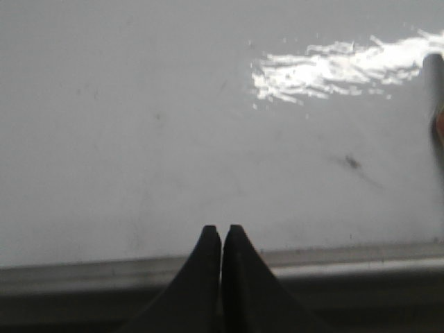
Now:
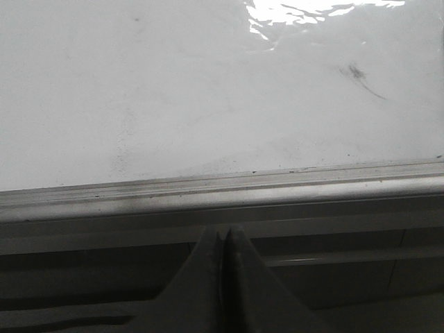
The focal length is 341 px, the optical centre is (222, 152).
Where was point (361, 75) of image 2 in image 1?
[358, 165]
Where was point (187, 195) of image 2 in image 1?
hidden
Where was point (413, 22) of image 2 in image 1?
[401, 117]
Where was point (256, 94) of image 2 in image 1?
[263, 177]
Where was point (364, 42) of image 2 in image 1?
[358, 134]
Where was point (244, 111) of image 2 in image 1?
[252, 192]
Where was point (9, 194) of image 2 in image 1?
[30, 269]
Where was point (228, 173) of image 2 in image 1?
hidden
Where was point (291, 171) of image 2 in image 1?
[297, 250]
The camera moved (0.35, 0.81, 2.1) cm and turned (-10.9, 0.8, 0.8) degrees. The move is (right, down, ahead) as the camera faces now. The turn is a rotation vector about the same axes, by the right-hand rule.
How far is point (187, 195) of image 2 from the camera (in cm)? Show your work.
Match in image 1: hidden, so can't triangulate
Depth by eye ≈ 20.6 cm
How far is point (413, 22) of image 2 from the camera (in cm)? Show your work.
Match in image 1: (401, 117)
Lens distortion: small
Without the rotation = (401, 117) rotated by (10.9, -0.8, -0.8) degrees = (401, 47)
Parallax in y = 47 - 22 = 25 px
Pixels from centre = 47 - 152 = -105 px
Depth = (focal length × move down - pixels from centre × move ahead) / parallax = (341 × 0.81 - (-105) × 2.1) / 25 = (276.21 - (-220.5)) / 25 = 496.71 / 25 = 19.9 cm
